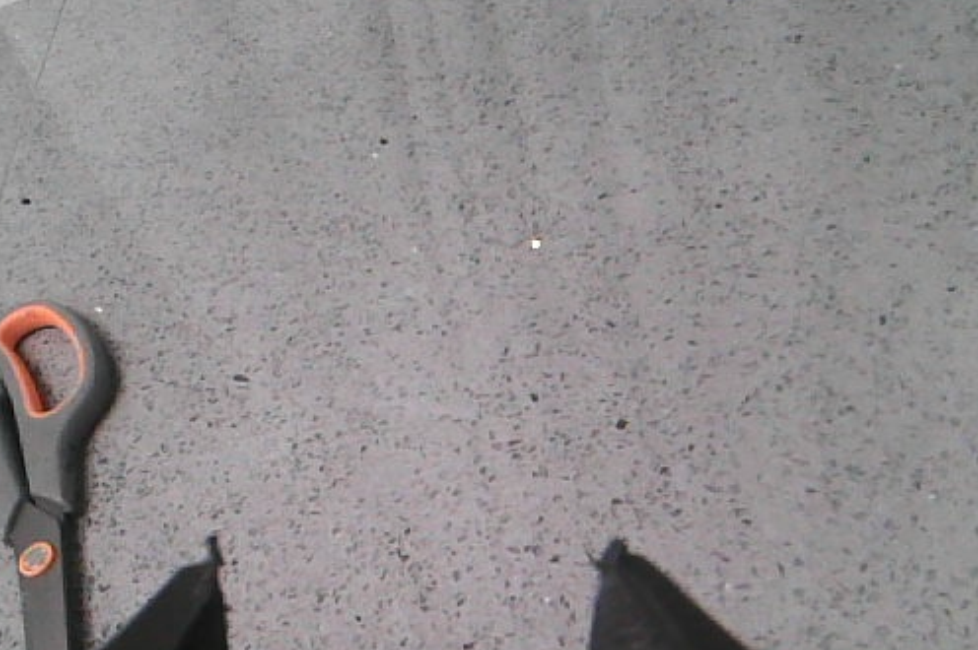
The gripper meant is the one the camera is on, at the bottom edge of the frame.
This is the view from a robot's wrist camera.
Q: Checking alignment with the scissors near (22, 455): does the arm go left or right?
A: left
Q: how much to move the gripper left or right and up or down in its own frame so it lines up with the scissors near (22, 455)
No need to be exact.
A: 13 cm left, 7 cm down
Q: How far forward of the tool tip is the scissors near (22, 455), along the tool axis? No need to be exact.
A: 19 cm
